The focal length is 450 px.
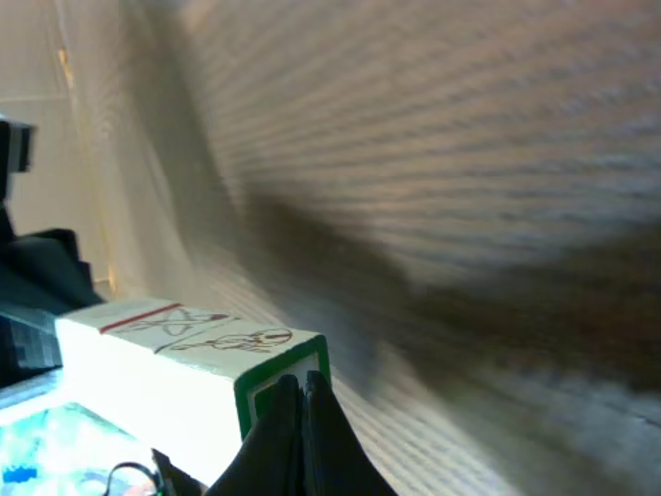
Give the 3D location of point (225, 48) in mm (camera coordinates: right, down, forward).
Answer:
(-35, -66, 145)

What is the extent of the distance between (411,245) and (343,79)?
38 mm

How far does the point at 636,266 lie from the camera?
0.055 m

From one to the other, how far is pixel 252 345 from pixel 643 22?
8.8 centimetres

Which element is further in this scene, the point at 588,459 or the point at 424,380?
the point at 424,380

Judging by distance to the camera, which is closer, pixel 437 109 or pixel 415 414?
pixel 437 109

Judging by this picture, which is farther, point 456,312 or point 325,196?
point 325,196

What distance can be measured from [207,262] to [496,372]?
171 millimetres

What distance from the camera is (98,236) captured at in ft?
2.856

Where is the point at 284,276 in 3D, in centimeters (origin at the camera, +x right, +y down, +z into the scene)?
(-1.5, 0.9, 14.1)

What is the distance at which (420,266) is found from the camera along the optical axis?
8.6 cm

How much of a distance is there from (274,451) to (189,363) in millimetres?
44

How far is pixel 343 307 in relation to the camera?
0.374ft

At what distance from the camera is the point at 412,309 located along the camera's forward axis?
91 mm

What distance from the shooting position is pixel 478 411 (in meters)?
0.081

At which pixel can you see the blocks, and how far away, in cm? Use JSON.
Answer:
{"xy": [179, 361], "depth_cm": 10.1}

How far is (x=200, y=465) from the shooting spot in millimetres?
104

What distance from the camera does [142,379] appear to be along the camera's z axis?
0.377ft
